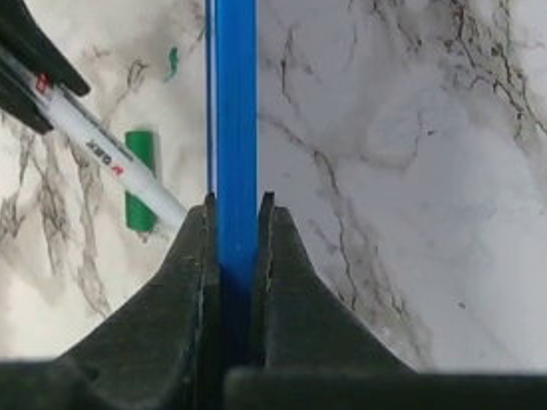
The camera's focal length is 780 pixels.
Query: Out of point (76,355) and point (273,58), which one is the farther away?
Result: Point (273,58) lies farther out.
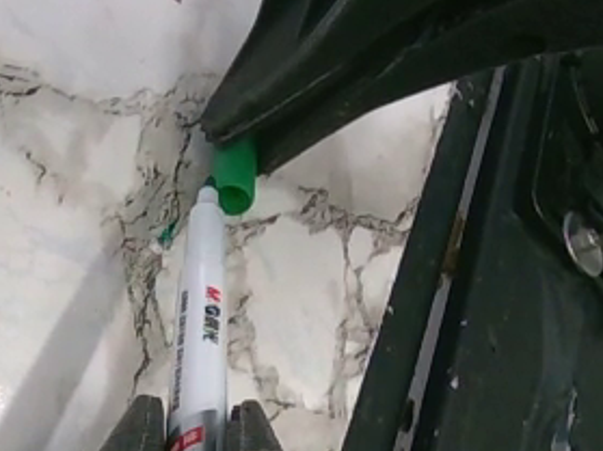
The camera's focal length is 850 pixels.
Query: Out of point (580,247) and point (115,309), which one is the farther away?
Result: Point (580,247) lies farther out.
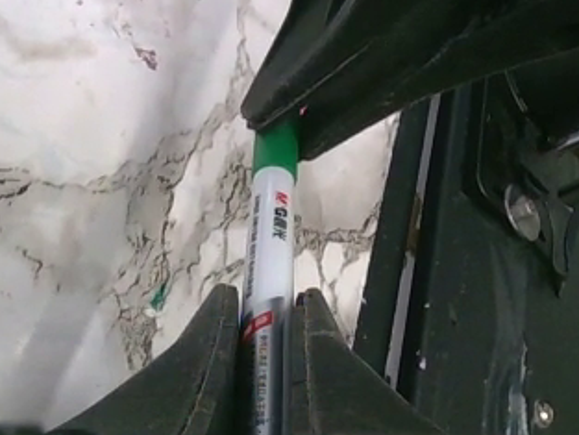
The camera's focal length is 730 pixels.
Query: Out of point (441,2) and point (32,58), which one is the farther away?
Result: Point (32,58) lies farther out.
